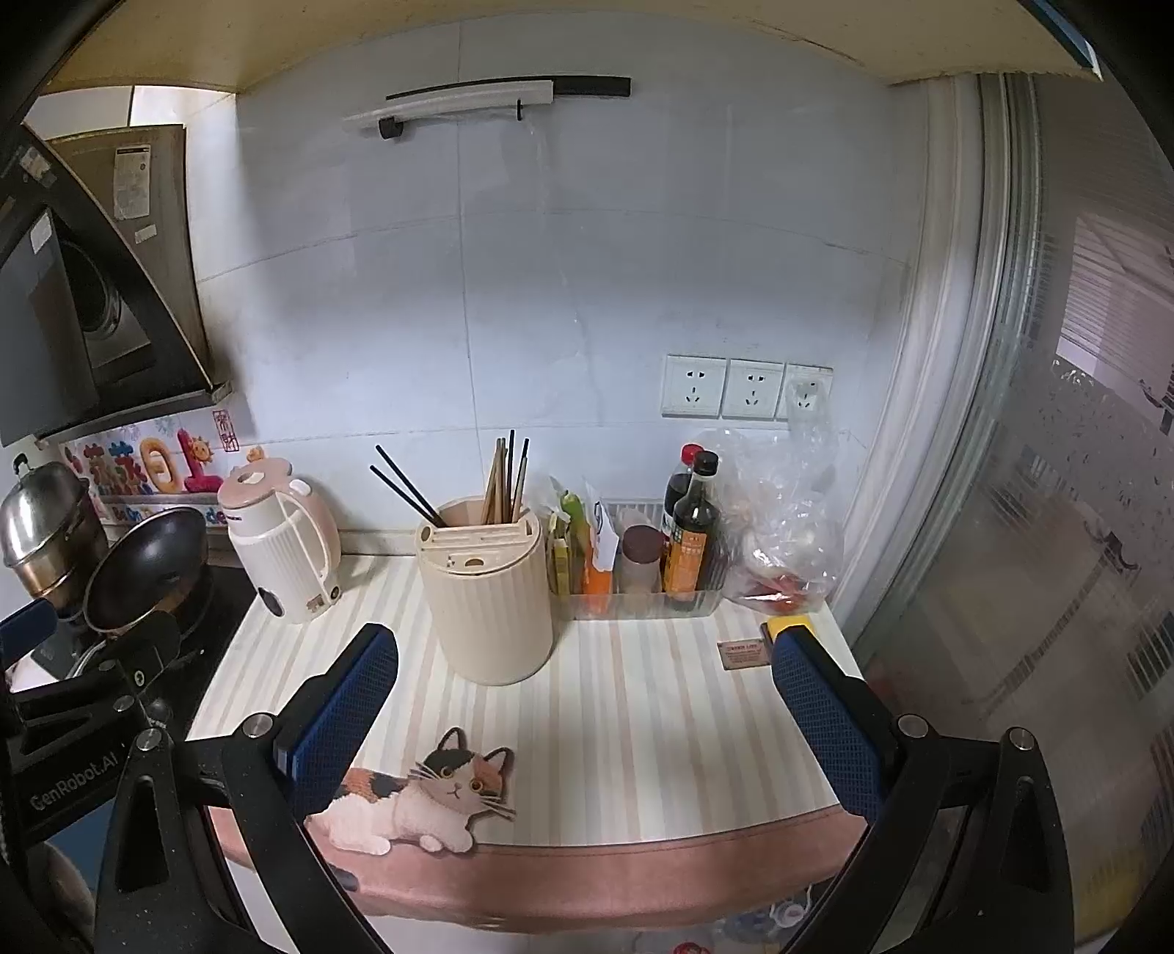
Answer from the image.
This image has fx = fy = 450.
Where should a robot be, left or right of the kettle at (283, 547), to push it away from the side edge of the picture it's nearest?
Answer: left
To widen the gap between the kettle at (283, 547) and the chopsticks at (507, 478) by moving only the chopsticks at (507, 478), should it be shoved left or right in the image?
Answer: right
